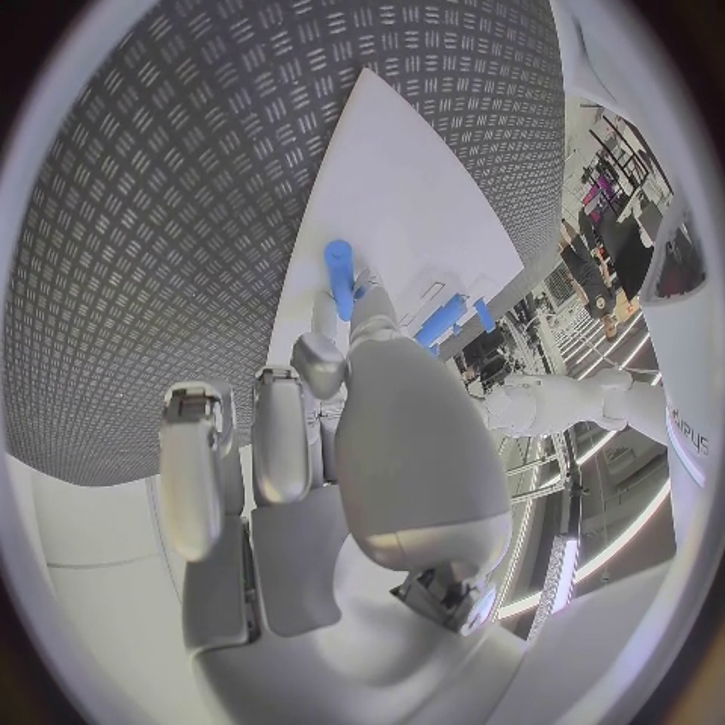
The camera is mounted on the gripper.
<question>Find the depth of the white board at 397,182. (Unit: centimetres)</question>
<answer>8.6 centimetres</answer>
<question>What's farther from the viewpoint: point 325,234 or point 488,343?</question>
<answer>point 488,343</answer>
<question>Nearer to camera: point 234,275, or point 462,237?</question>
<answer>point 234,275</answer>
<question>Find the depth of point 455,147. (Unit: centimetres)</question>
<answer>7.7 centimetres</answer>
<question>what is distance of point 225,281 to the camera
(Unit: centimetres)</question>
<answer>8.9 centimetres</answer>
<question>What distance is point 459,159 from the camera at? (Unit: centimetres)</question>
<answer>8.4 centimetres</answer>
